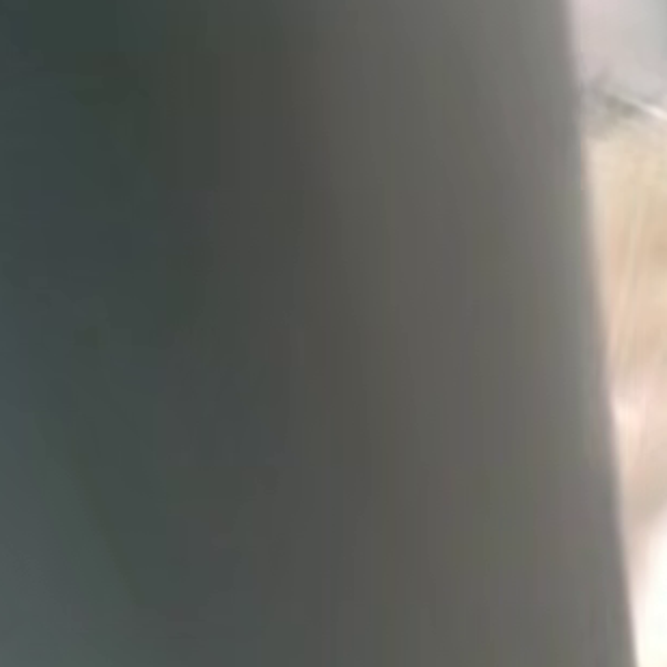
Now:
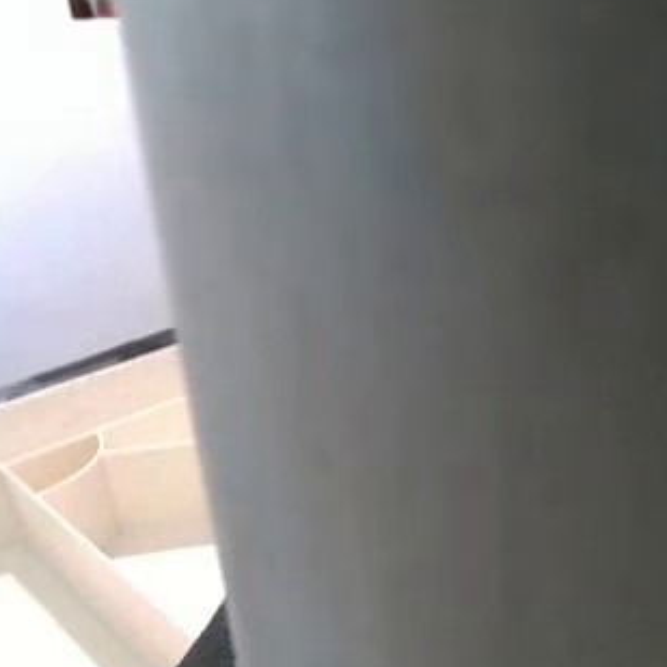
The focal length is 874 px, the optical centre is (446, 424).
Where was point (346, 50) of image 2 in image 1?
out of view
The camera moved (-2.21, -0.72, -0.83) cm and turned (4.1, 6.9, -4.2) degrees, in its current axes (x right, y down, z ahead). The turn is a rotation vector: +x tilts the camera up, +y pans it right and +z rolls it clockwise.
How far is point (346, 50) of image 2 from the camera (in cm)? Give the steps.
Same point in image 1: out of view, so can't triangulate
Estimated depth ≈ 4.3 cm
